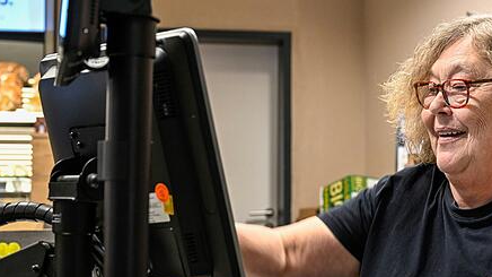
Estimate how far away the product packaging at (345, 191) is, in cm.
576.2
